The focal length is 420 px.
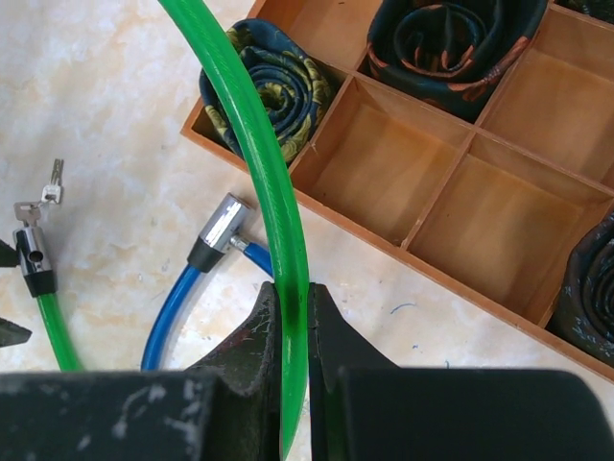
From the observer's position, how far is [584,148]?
0.866 ft

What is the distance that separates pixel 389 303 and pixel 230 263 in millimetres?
124

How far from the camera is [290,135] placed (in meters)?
0.26

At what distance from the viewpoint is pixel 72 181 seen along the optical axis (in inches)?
14.48

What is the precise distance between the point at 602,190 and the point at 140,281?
1.067 feet

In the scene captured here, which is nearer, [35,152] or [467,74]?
[467,74]

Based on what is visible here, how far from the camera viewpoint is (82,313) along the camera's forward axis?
35.0 centimetres

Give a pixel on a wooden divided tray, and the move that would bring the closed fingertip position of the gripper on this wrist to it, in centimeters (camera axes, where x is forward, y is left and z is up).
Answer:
[443,259], offset (13.0, -9.4, 0.2)

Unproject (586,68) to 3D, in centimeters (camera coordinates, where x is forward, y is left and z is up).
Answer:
(26.7, -18.3, 10.6)

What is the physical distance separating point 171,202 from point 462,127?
0.748 feet

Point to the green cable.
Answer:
(261, 163)

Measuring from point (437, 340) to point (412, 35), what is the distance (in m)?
0.20

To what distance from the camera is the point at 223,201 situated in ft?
1.00

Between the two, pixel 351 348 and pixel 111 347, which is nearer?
pixel 351 348

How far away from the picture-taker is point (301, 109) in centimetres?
27.5

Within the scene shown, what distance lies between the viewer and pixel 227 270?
1.054ft

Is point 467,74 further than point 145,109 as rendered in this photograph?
No

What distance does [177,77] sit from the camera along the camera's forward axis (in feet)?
1.16

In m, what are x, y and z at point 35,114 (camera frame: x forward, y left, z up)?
(0.387, 0.252, 0.107)
